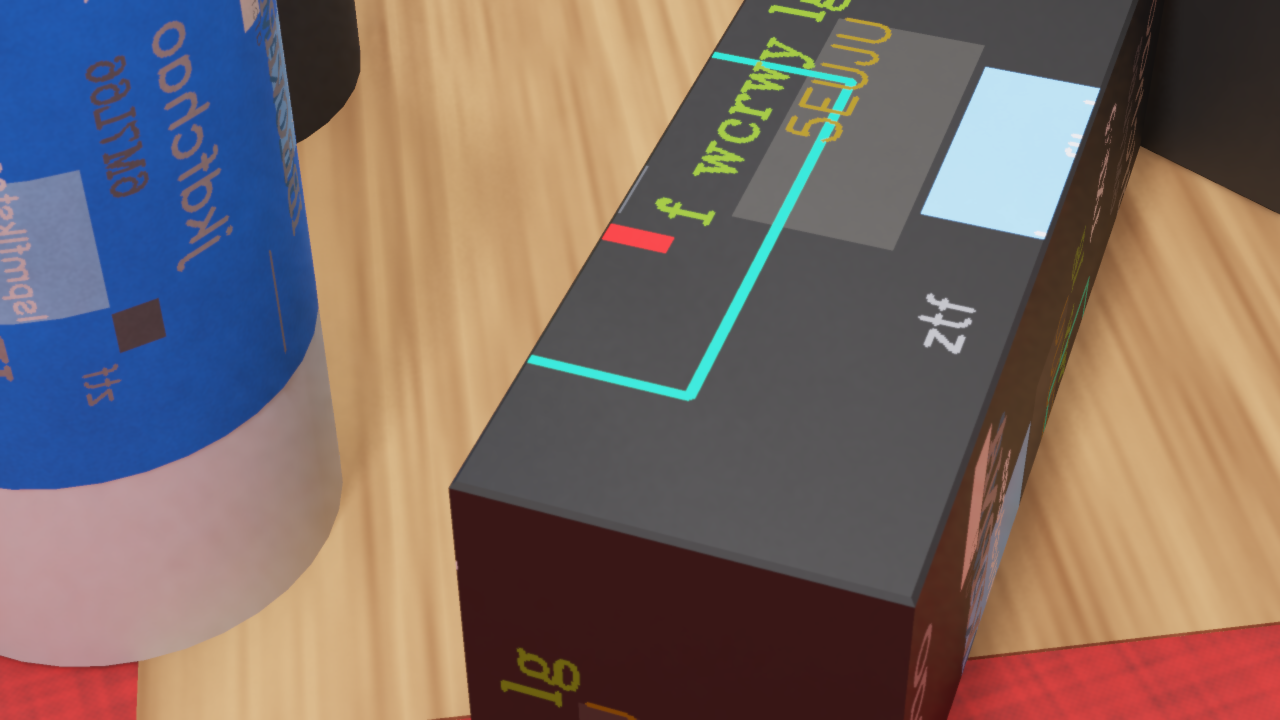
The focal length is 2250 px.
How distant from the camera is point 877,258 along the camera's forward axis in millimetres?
332

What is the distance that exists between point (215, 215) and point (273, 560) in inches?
2.78

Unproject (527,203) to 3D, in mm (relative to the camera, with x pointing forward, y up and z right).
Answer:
(449, 31, -22)

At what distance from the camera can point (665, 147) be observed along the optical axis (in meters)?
0.353

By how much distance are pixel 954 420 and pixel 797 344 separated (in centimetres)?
2.6

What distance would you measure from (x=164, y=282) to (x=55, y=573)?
57 mm

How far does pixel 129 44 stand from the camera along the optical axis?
29.2cm

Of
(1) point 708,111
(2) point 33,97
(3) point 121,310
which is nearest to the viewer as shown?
(2) point 33,97

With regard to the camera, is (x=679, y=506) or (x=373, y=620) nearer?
(x=679, y=506)

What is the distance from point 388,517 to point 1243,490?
14.7 centimetres

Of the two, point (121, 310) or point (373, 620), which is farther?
point (373, 620)

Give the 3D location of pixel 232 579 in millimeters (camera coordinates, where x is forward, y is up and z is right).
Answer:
(359, -35, -65)

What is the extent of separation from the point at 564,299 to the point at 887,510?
61mm

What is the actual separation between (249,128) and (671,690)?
0.324 ft

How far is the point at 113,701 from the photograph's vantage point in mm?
355

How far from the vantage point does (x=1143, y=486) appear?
387 millimetres

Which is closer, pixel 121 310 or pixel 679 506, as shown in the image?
pixel 679 506

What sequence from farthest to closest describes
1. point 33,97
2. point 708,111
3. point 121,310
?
point 708,111, point 121,310, point 33,97

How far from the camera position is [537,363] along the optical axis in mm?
315

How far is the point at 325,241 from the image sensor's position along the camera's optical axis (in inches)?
17.34

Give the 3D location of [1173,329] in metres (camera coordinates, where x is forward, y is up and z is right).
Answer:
(0.418, 0.006, 0.099)

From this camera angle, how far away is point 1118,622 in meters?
0.364

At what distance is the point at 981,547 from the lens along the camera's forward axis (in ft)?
1.115
